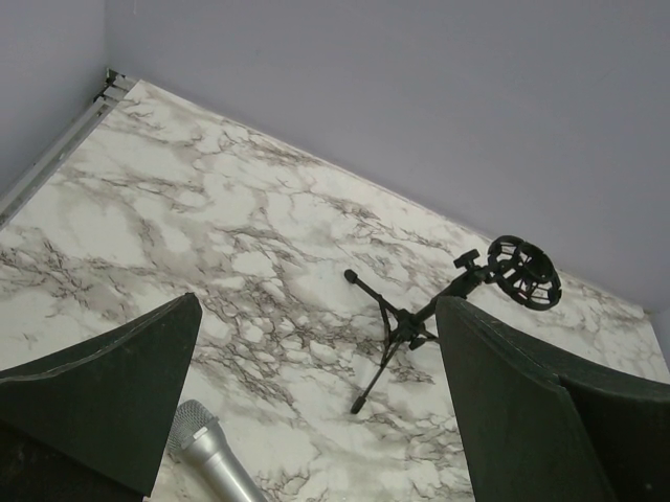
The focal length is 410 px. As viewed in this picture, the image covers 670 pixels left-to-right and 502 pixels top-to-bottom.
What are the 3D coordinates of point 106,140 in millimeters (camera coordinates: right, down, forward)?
(-314, -157, 551)

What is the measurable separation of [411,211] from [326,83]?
26.7cm

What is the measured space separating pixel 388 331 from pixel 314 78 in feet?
1.267

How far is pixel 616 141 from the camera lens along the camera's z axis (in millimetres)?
618

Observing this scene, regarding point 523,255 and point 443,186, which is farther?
point 443,186

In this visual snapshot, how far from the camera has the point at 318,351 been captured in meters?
0.514

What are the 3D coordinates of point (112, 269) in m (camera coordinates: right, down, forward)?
(-0.255, 0.015, 0.461)

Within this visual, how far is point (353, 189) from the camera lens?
0.707 m

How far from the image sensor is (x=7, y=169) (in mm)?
485

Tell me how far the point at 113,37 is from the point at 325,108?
0.330 metres

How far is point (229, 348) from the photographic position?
18.48 inches

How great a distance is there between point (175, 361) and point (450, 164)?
64.5 centimetres

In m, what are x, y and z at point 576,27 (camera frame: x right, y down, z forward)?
(0.300, -0.287, 0.509)

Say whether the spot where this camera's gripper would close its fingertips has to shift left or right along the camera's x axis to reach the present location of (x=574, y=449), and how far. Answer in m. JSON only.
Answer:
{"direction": "right", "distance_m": 0.045}

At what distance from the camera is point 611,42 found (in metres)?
0.515

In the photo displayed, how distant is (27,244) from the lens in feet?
1.437

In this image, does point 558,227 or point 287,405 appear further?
point 558,227

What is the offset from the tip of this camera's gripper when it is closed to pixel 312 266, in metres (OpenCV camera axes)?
(-0.030, -0.004, 0.433)

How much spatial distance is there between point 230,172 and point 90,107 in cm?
22.6

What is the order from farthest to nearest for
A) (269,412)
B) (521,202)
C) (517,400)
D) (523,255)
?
1. (521,202)
2. (523,255)
3. (269,412)
4. (517,400)

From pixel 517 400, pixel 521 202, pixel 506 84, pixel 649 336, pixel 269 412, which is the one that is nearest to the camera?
pixel 517 400

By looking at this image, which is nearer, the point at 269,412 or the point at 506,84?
the point at 269,412

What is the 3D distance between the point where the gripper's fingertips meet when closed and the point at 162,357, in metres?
0.056

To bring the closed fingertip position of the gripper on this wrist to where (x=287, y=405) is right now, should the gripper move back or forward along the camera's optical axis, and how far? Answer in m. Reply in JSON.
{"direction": "forward", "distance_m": 0.313}

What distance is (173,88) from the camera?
2.150 feet

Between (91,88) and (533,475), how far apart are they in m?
0.730

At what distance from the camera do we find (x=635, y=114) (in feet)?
1.906
